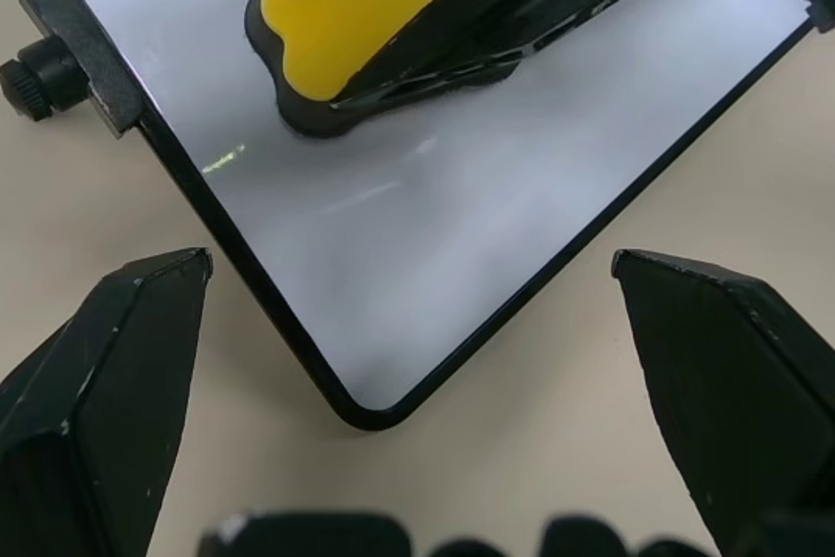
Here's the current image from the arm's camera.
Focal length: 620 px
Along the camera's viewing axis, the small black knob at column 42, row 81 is 4.3in out.
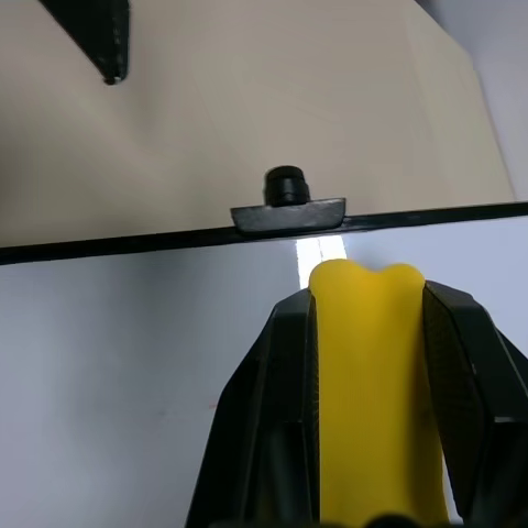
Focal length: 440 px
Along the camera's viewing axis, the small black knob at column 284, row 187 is 4.5in out.
